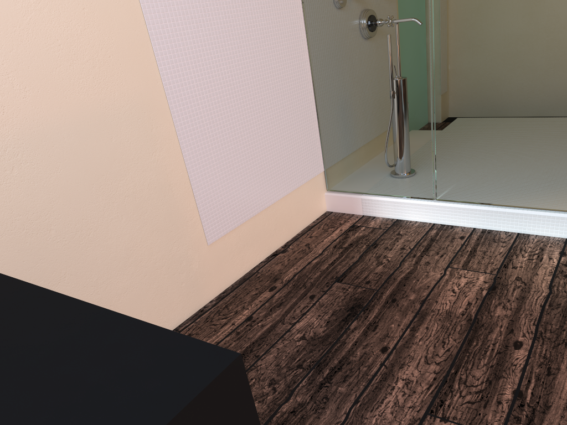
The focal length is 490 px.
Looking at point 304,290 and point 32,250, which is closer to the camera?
point 32,250

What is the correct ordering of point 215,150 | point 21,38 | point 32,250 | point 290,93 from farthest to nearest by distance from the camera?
point 290,93, point 215,150, point 32,250, point 21,38

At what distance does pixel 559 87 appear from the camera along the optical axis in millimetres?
2093

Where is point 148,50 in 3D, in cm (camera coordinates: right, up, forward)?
(-50, 67, 181)

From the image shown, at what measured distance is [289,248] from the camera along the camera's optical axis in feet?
8.77

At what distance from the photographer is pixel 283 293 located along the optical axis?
226 centimetres

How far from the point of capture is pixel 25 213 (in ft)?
4.94

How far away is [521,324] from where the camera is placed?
1.83 m

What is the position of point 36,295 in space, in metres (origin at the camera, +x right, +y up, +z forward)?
(-0.44, -0.11, 0.87)

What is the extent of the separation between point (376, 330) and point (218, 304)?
29.1 inches

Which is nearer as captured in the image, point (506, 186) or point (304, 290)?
point (304, 290)

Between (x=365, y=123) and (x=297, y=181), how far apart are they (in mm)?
482

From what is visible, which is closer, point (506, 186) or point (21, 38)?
point (21, 38)

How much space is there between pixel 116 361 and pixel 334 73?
228 cm

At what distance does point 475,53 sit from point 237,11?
1087 mm

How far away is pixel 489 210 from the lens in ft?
8.17

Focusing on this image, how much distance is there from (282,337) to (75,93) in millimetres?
1161

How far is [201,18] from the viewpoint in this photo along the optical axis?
201cm

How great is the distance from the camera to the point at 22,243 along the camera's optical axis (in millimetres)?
1513

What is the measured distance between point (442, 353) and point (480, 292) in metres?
0.43

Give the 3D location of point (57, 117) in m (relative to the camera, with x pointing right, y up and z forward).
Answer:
(-0.71, 0.36, 1.55)

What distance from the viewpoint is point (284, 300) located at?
2.20 m

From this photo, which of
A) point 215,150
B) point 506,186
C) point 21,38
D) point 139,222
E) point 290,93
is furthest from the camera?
point 290,93
